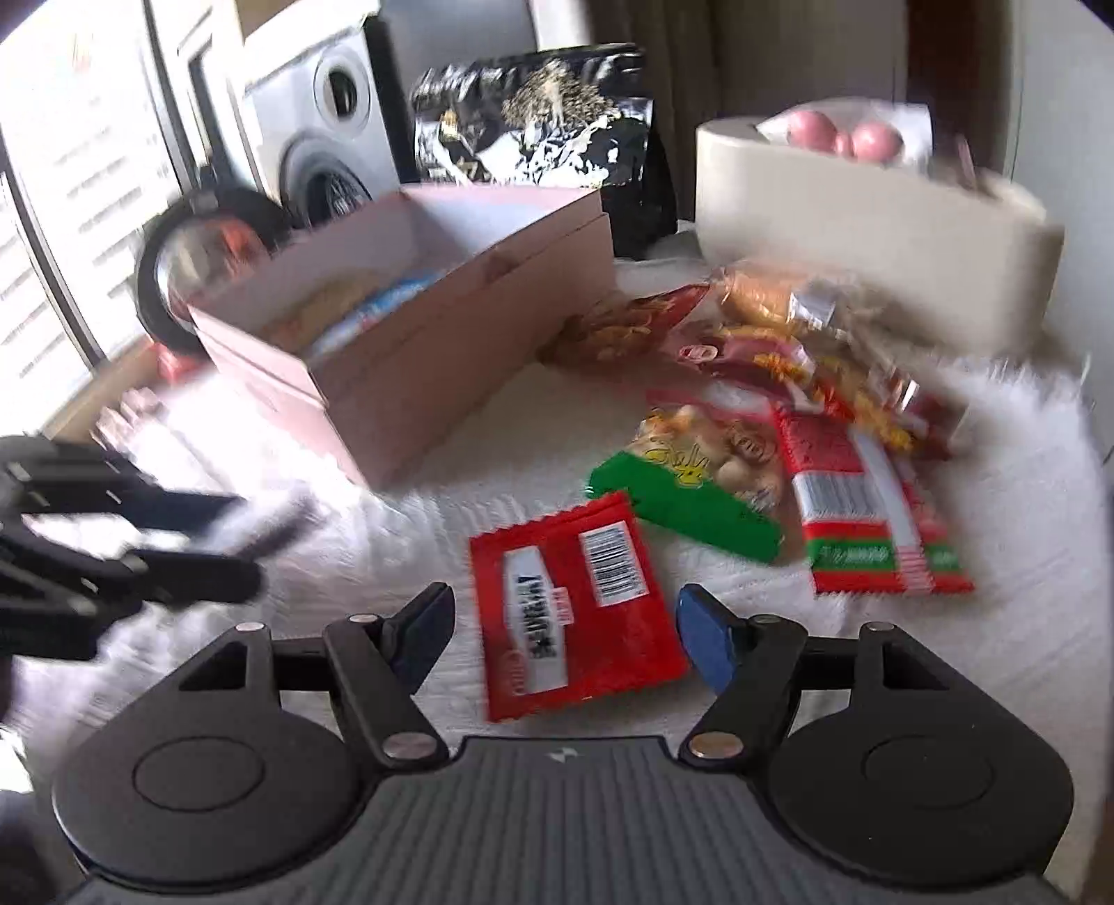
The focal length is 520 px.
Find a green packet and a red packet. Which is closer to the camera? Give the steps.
Green packet: at (697, 473), depth ≈ 18.4 cm
Red packet: at (574, 617), depth ≈ 16.0 cm
Compare the depths: 16.0 < 18.4
Closer to the camera: red packet
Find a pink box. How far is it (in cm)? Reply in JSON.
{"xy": [523, 255], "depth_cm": 24.0}
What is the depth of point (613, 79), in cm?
27.8
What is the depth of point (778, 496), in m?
0.176
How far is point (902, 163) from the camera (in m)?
0.195
